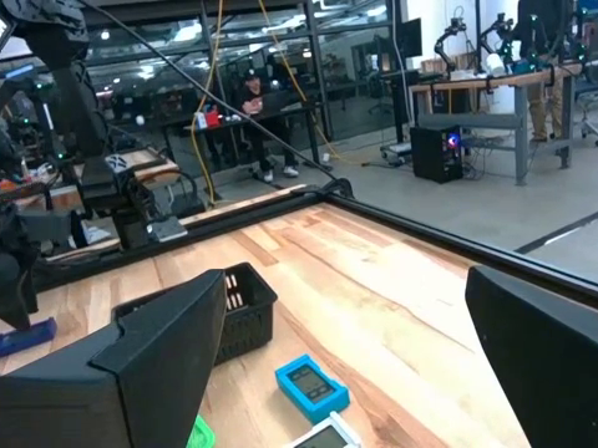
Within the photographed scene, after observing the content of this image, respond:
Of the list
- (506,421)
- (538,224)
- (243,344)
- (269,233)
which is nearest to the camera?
(506,421)

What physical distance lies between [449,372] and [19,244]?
47.3cm

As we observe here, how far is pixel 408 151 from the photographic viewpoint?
14.188ft

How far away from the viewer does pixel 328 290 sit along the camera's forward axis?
1.660ft

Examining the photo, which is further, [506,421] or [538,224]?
[538,224]

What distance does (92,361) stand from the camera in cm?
6.3

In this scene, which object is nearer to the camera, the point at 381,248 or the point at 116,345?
the point at 116,345

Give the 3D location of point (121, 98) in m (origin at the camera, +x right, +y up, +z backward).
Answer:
(-1.789, 1.266, -4.174)

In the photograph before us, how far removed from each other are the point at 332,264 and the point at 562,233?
233.2 centimetres

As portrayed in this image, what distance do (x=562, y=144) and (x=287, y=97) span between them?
2.646 m

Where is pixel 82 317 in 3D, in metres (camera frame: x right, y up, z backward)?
(-0.291, -0.127, -0.559)

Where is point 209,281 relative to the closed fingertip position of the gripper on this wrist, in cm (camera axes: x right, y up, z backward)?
(-3.7, 0.5, 1.1)

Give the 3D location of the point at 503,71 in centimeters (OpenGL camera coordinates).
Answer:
(158.0, 117.6, -303.5)

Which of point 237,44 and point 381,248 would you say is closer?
point 381,248

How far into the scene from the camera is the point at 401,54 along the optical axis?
3822mm

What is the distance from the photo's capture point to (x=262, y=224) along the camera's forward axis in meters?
0.795

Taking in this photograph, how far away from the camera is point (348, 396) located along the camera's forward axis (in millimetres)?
322

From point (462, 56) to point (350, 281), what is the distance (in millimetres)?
3389

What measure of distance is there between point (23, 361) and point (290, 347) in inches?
12.70

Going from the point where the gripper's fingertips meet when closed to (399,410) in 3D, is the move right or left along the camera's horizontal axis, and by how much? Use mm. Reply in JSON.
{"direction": "right", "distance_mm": 62}

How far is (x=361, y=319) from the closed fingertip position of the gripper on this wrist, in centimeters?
34.1

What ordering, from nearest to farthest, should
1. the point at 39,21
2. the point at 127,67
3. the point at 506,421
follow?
the point at 506,421, the point at 39,21, the point at 127,67

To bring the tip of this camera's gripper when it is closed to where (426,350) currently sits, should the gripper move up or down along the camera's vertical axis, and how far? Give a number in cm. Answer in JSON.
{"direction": "down", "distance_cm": 9.8}

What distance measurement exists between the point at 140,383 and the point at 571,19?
4.034m

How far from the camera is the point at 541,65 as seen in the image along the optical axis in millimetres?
2982

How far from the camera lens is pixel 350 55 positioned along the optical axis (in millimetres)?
4492

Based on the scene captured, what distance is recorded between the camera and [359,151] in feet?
16.559
